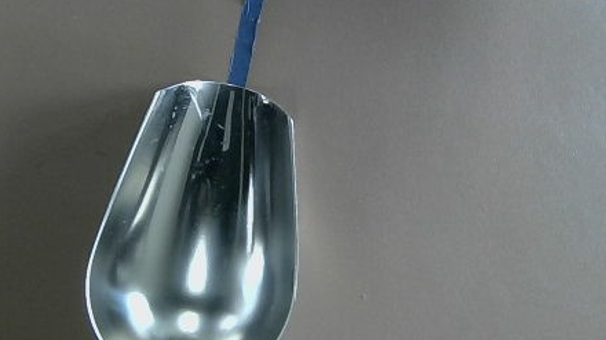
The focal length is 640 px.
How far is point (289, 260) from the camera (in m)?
0.316
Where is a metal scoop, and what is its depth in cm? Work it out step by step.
Pixel: (192, 274)
Edges: (94, 250), (288, 314)
Size in pixels = √((288 − 94)² + (314 − 250)²) = 204 px
True size ≈ 9.8 cm
Depth = focal length × true size / size in pixels = 640 × 9.8 / 204 = 30.7 cm
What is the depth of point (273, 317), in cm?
30.9
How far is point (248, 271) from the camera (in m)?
0.311
